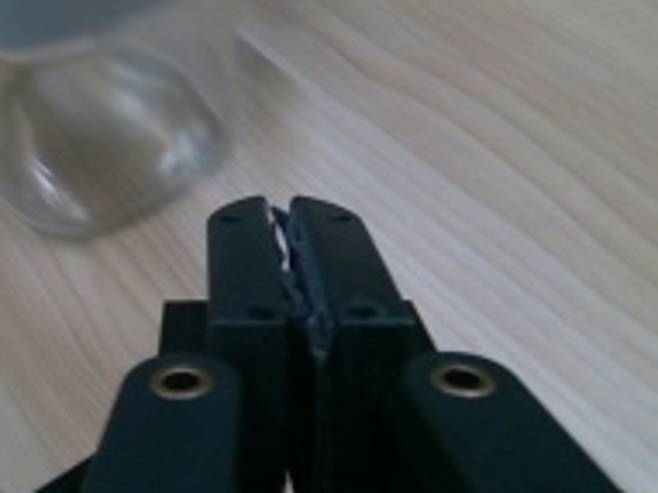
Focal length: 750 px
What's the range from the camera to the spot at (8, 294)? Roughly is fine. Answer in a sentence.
The image puts the spot at (8, 294) at a depth of 189 mm.
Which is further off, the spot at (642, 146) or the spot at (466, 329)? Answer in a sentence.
Of the spot at (642, 146) and the spot at (466, 329), the one sitting further away is the spot at (642, 146).
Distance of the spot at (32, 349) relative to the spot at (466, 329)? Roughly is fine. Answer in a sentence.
Measured in 3D, the distance from the spot at (466, 329) to the spot at (32, 349) is 111 mm.
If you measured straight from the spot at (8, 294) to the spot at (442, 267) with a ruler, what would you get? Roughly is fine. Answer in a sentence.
The straight-line distance between the spot at (8, 294) and the spot at (442, 267) is 117 mm.
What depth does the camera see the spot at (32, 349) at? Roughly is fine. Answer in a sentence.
From the lens, the spot at (32, 349) is about 182 mm away.
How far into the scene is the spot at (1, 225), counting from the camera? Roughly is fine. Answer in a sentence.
The image puts the spot at (1, 225) at a depth of 201 mm.
